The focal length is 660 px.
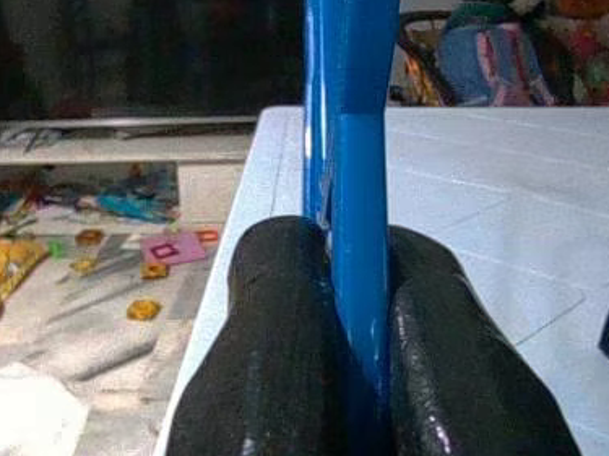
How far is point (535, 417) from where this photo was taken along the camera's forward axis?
0.060 meters

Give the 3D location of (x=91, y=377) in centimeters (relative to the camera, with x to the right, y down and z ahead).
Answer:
(-47.2, 33.1, 146.0)

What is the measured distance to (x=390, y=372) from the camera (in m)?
0.070

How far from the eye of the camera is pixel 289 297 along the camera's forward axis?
7.2cm

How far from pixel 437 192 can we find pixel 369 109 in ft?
1.409

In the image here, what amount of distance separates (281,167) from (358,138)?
0.492 metres

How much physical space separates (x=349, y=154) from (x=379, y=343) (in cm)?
2.4

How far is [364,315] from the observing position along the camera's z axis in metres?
0.074

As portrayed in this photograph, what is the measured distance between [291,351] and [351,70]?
1.50 inches

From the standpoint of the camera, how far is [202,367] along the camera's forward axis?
0.223 feet

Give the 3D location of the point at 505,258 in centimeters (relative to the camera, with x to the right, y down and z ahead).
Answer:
(12.0, 1.8, 39.5)

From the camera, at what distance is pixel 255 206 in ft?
1.596

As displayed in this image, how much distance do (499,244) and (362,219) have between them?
355 millimetres

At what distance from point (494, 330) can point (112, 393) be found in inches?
57.02

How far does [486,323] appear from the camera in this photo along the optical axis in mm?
69

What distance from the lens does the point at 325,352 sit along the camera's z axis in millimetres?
67

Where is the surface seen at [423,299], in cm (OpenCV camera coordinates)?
(1.3, 0.8, 7.1)

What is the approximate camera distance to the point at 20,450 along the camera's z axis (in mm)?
1260
